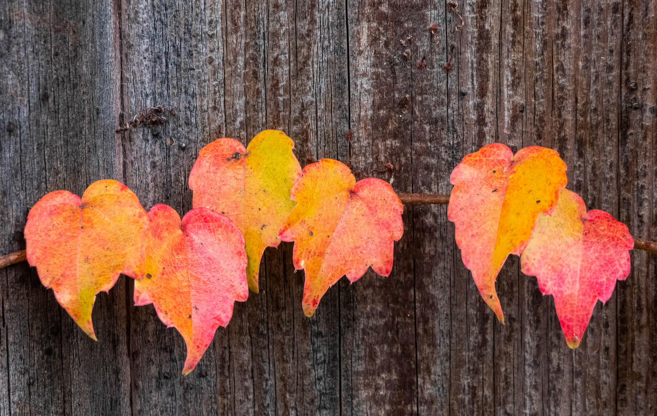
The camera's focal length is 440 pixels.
**Question:** How far from the camera would you say the autumn leaf @ (500, 206) is in centimeters? No need to be exact. Digits only.
**Answer:** 13

**Question:** How far does the small debris on wood @ (147, 118) sit from the autumn leaf @ (500, 206) in centimeters? No need to be exact. Digits only.
**Answer:** 13

